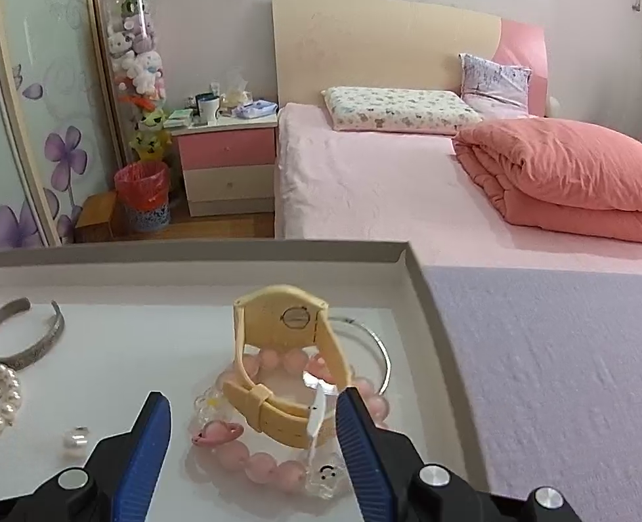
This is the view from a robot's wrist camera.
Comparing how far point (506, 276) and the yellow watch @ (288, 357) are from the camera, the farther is point (506, 276).
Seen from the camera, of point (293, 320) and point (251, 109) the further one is point (251, 109).
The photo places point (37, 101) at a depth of 117 centimetres.
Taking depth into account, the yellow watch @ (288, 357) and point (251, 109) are 177 centimetres apart.
